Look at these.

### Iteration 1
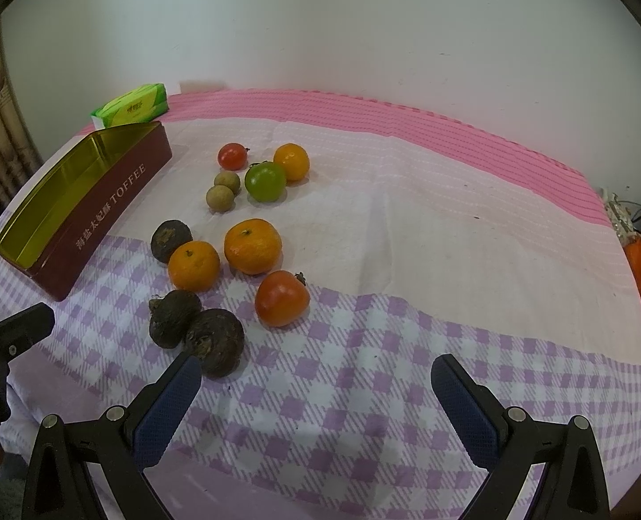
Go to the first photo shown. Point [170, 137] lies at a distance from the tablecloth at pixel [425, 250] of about 37.6cm.
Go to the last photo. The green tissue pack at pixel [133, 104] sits 33.5cm from the camera.

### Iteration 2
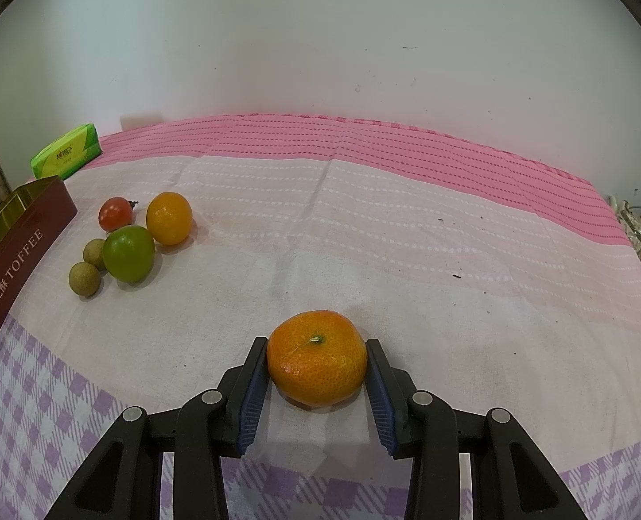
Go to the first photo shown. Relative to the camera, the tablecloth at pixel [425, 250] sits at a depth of 21.8cm.
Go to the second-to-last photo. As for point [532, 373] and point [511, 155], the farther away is point [511, 155].

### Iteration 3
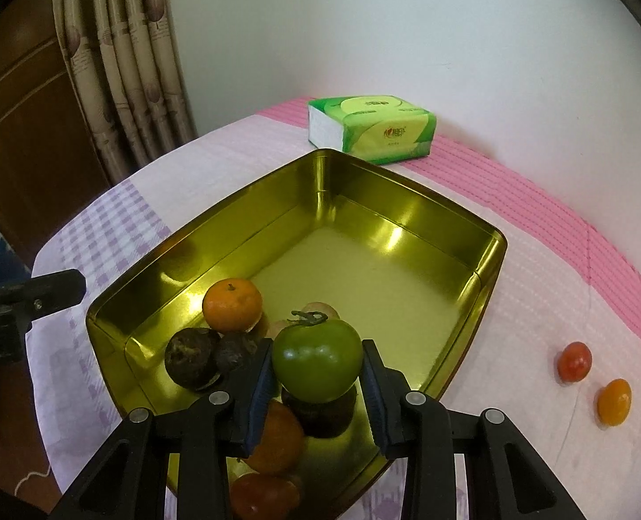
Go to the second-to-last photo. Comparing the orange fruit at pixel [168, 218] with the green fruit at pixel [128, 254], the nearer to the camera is the green fruit.
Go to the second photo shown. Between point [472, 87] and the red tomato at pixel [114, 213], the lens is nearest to the red tomato at pixel [114, 213].
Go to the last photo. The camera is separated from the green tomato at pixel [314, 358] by 9.5cm.
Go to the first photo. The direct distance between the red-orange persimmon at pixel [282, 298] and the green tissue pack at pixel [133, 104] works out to 46.0cm.
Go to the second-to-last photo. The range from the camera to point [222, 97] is 35.8cm.
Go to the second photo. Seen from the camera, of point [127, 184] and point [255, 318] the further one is point [127, 184].
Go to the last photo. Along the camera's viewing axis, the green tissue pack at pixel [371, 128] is 26.4cm out.
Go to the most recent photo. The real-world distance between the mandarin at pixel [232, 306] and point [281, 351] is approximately 6.2cm.
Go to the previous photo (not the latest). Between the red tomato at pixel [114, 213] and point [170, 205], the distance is 6.6cm.
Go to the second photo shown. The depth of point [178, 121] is 37.2cm.
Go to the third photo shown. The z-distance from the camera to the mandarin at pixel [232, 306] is 15.0cm.
